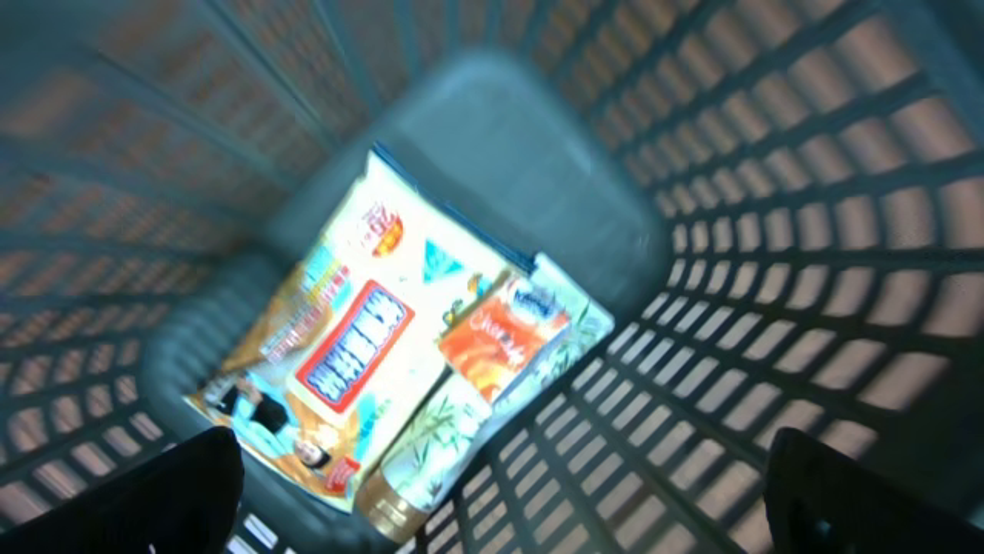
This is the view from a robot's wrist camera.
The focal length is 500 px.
Ignore everything else; how wide is the orange Kleenex packet located at column 511, row 330, in inches? about 2.0 inches
Quick question, how long is the orange Kleenex packet located at column 511, row 330, in inches? about 3.1 inches
So how far away from us is the orange Kleenex packet located at column 511, row 330 in this picture, in inches? about 12.5 inches
